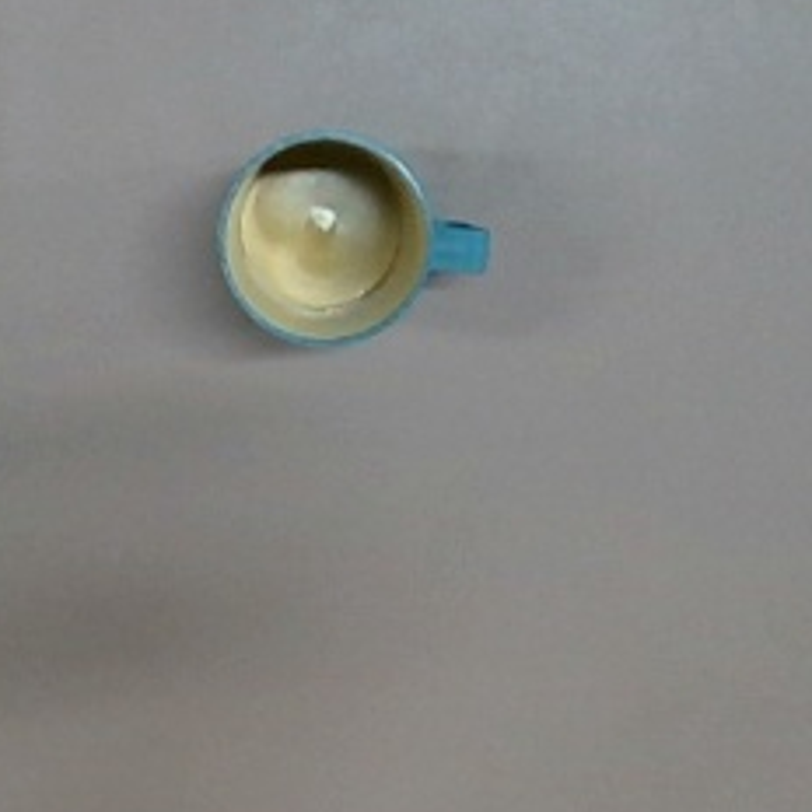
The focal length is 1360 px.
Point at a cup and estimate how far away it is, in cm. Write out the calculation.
Pixel: (330, 232)
Edges: (287, 140), (392, 319)
Apparent size = sqrt((392 - 287)^2 + (319 - 140)^2) = 208 px
Physical size: about 9.2 cm
Depth = focal length * physical size / apparent size = 1360 * 9.2 / 208 = 60.2 cm
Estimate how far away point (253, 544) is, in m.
0.637
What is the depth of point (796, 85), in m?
0.587
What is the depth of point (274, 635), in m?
0.647
